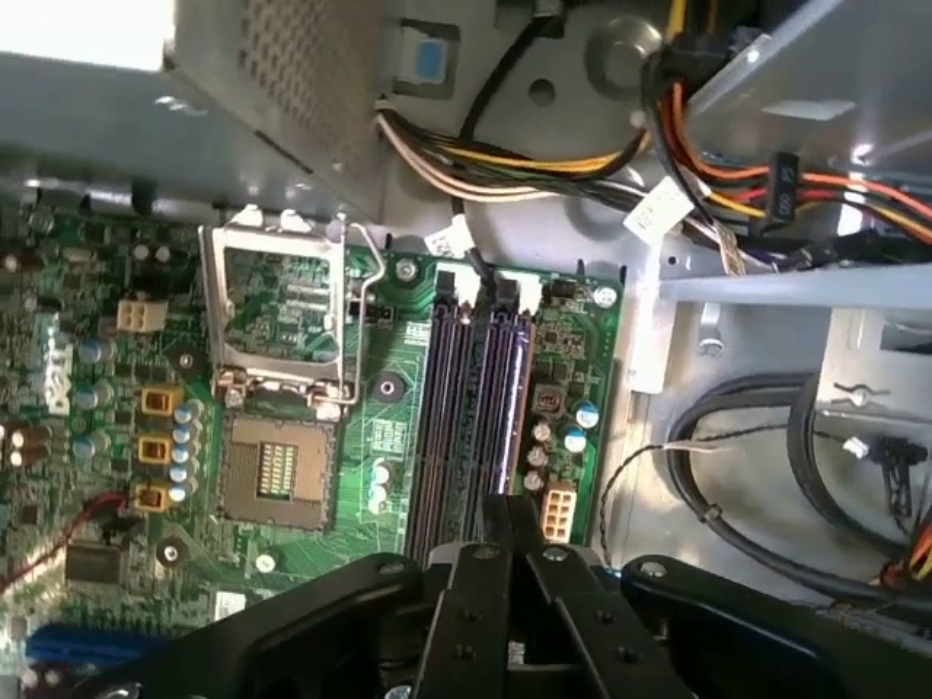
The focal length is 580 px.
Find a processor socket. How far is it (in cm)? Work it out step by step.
Pixel: (277, 466)
Edge pixels: (222, 466), (332, 478)
Apparent span = √((332 − 222)² + (478 − 466)²) = 111 px
Physical span ≈ 4.1 cm
Depth = focal length × physical span ÷ apparent span = 580 × 4.1 ÷ 111 = 21.4 cm
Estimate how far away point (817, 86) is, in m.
0.132
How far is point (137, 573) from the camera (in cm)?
22.0
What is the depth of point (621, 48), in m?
0.208
